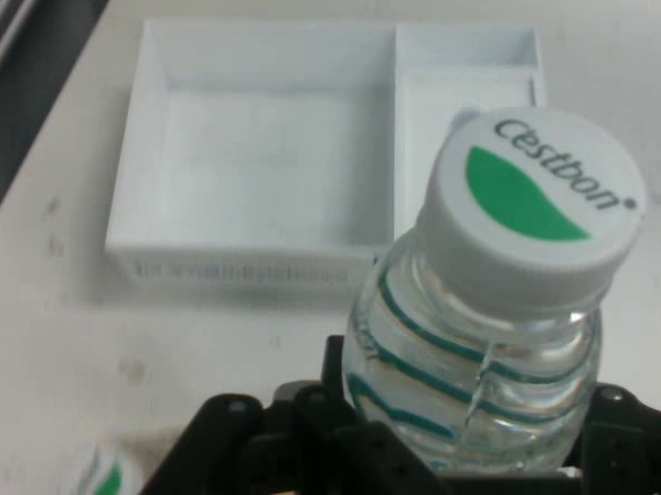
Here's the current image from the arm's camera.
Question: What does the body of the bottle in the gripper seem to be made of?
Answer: Clear plastic

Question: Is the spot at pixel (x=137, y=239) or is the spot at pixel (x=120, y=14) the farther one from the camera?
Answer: The spot at pixel (x=120, y=14)

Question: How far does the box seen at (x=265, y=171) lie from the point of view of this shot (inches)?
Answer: 21.1 inches

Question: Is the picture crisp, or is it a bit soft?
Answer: The picture is a bit soft and grainy, though the large lettering is still readable.

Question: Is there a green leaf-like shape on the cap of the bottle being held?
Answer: Yes, there is

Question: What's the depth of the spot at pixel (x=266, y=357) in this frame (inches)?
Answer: 18.6 inches

